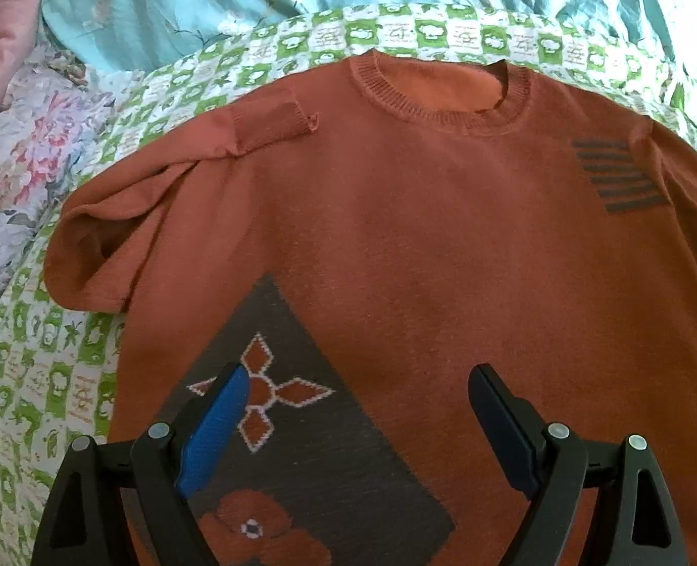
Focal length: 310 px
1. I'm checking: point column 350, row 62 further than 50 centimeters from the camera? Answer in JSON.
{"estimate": false}
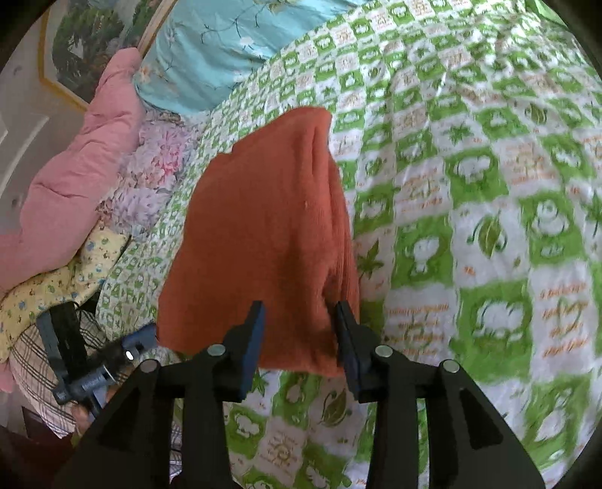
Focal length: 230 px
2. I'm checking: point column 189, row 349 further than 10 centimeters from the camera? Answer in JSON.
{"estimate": true}
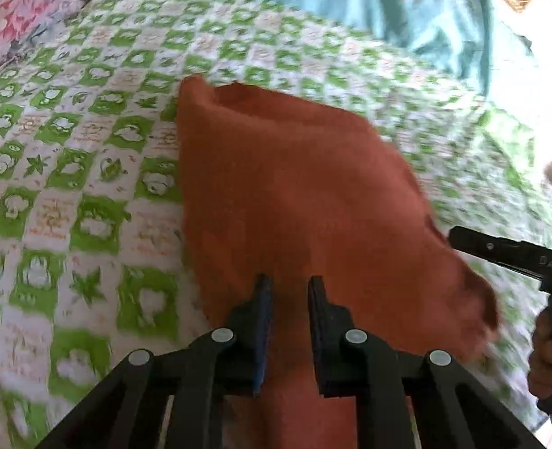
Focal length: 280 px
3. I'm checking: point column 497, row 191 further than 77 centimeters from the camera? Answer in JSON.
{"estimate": false}
